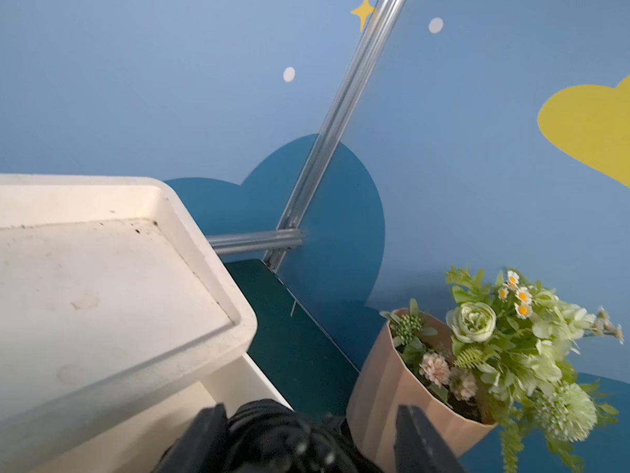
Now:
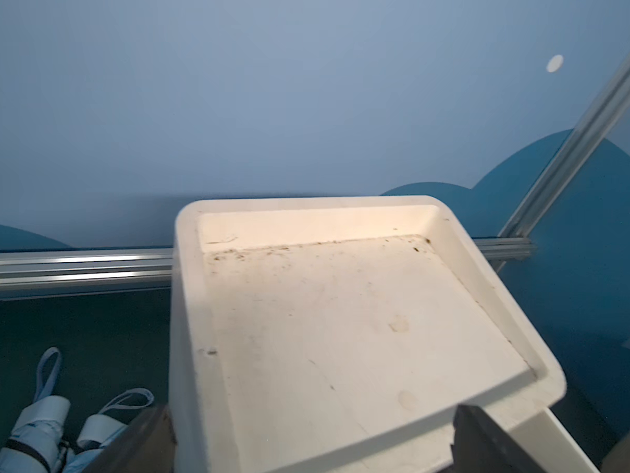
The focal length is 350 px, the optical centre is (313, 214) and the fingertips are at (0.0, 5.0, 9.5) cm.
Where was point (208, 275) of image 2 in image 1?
out of view
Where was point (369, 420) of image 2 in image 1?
[2, 404]
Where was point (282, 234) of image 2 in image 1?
out of view
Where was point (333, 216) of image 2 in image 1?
[8, 195]
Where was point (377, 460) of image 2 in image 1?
out of view
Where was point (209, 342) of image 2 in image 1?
out of view
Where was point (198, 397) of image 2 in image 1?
out of view
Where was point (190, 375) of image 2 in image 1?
out of view
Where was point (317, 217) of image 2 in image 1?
out of view
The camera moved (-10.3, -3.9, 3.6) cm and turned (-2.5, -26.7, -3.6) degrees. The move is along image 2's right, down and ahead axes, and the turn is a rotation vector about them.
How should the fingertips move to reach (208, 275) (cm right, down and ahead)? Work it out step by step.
Match in image 1: out of view, so can't triangulate
Depth by eye ≈ 25.5 cm
Right of the camera ≈ -7.6 cm
Down from the camera ≈ 4.1 cm
Offset = (right, down, depth) − fingertips = (-7.6, 4.1, 25.5) − (0.0, 5.0, 9.5) = (-7.6, -0.9, 16.0) cm
Between the fingers? no
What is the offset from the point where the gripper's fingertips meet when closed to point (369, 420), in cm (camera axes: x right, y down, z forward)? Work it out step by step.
Match in image 1: (2, 404)
Lens distortion: small
Corrected for the turn = (2, 404) rotated by (2.5, 26.7, 3.6) degrees = (215, 334)
Shift in x = 215 − 369 = -154 px
Pixels from centre = 215 − 313 = -98 px
Depth = (focal length × move right − pixels from centre × move ahead) / shift = (350 × (-10.3) − (-98) × 3.6) / (-154) = (-3605 − (-352.8)) / (-154) = -3252.2 / (-154) = 21.1 cm
Right of the camera ≈ 3.4 cm
Down from the camera ≈ 11.5 cm
Offset = (right, down, depth) − fingertips = (3.4, 11.5, 21.1) − (0.0, 5.0, 9.5) = (3.4, 6.5, 11.6) cm
Between the fingers? no
